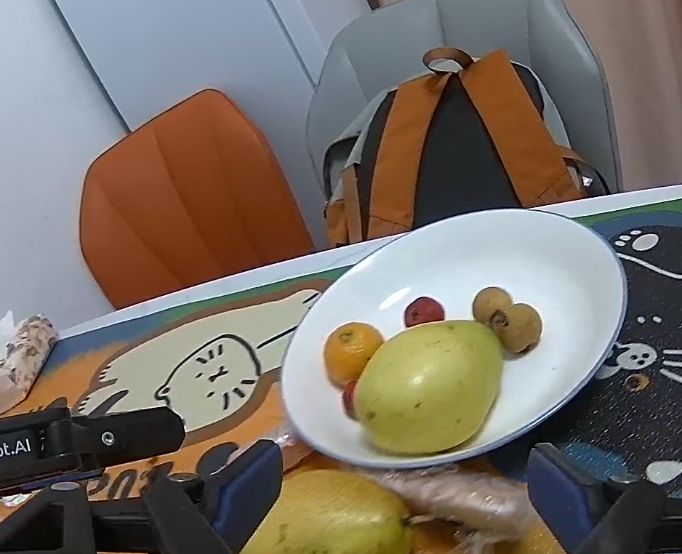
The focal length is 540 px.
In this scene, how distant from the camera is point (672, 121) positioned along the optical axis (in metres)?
1.232

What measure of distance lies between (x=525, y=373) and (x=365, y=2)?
1318mm

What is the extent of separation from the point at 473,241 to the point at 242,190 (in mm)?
786

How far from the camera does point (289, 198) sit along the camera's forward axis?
105.9 centimetres

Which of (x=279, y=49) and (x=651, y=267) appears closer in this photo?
(x=651, y=267)

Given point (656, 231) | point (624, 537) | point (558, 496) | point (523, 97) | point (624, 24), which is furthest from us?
point (624, 24)

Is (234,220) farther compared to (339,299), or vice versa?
(234,220)

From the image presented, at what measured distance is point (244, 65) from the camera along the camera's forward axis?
1.056 m

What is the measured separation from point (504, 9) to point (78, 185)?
37.19 inches

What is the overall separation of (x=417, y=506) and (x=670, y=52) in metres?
1.412

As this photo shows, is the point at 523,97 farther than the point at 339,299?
Yes

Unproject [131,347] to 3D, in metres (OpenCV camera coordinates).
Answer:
(-0.235, 0.075, 0.572)

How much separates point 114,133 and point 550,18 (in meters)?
1.025

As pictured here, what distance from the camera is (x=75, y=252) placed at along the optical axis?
1087 mm

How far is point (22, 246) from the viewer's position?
971mm

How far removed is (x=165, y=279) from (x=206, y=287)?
60.5cm

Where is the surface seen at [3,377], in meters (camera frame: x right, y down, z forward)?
(-0.451, 0.121, 0.610)

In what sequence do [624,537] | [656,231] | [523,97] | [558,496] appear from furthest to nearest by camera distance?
1. [523,97]
2. [656,231]
3. [558,496]
4. [624,537]

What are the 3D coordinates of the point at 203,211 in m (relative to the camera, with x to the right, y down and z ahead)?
(-0.293, -0.142, 1.130)

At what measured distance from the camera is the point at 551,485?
4.09 inches

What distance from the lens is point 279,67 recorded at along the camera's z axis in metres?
1.043

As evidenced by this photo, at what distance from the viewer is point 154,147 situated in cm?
112.1

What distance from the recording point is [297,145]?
1.126m
